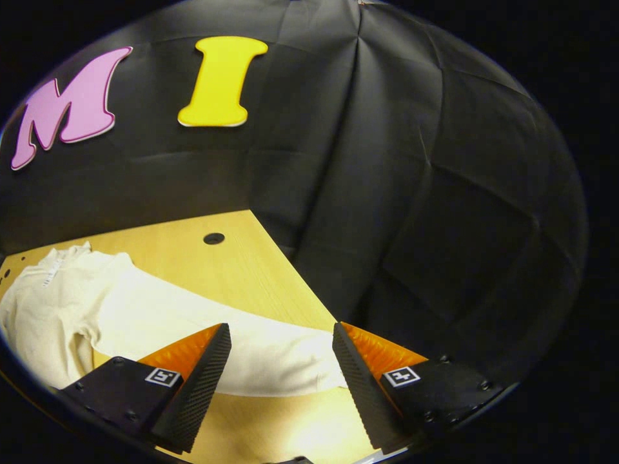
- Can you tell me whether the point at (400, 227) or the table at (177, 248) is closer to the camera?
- The table at (177, 248).
